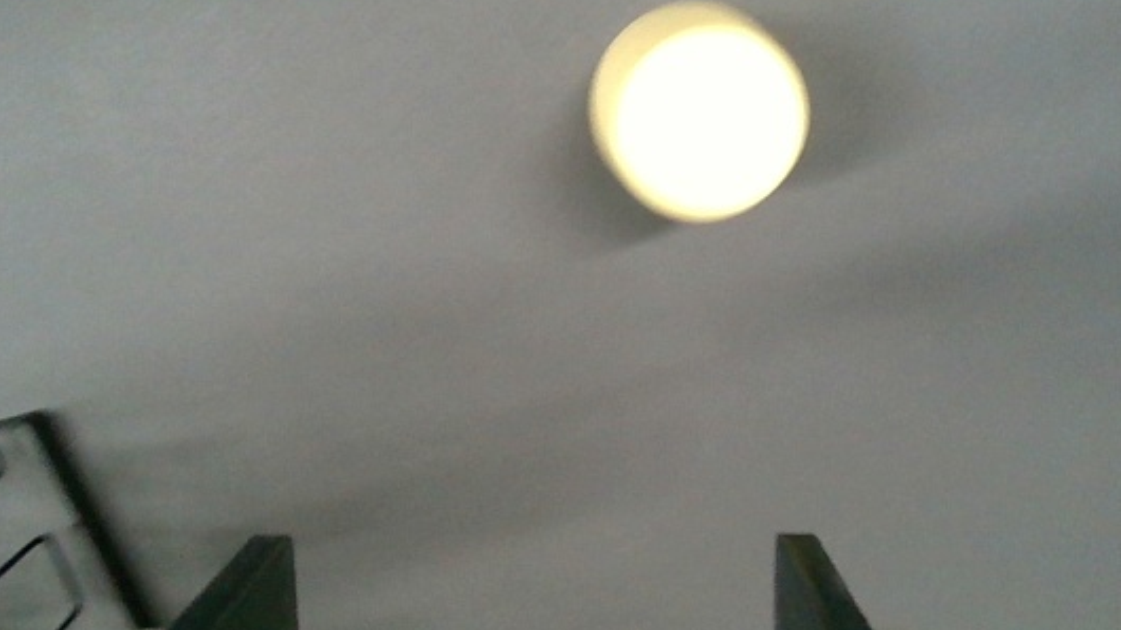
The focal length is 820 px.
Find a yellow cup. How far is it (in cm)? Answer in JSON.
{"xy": [699, 113], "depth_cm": 24.1}
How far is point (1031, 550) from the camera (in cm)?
37.7
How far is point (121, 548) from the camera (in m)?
0.389
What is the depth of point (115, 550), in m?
0.389
